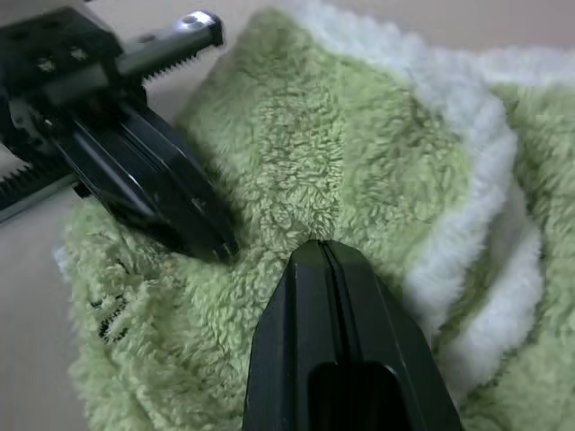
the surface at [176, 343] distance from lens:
9 cm
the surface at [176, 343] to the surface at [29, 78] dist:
9 cm
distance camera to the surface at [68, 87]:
11 cm
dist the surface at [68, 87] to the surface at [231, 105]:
5 cm
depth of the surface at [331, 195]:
10 cm
